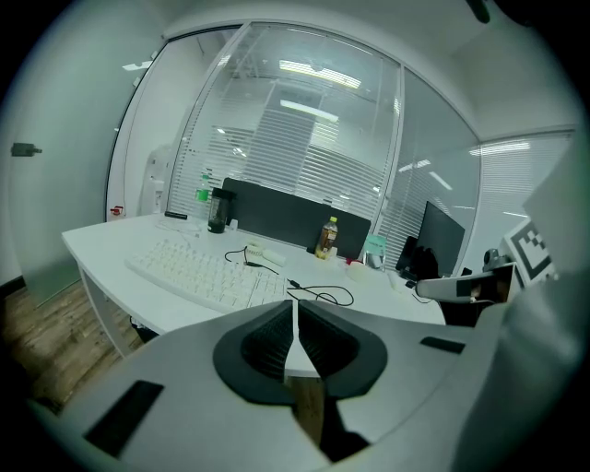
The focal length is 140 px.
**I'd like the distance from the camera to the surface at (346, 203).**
74.1 cm.

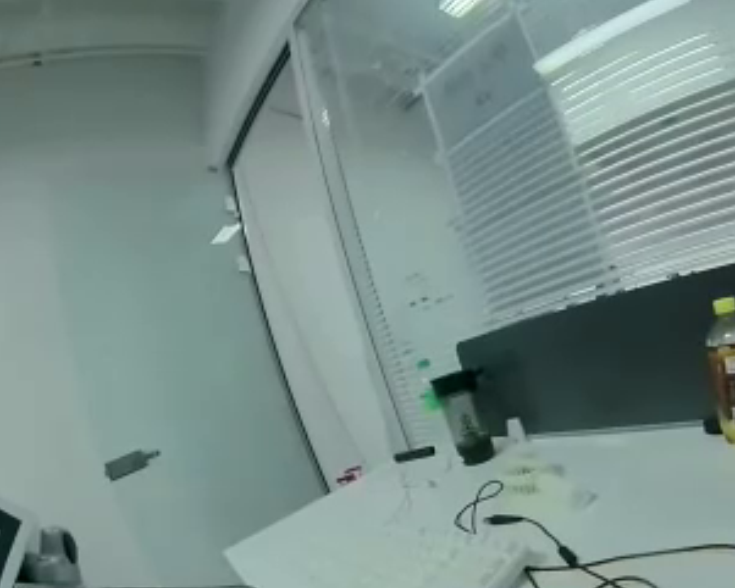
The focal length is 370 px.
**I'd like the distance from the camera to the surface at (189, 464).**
163.8 cm.

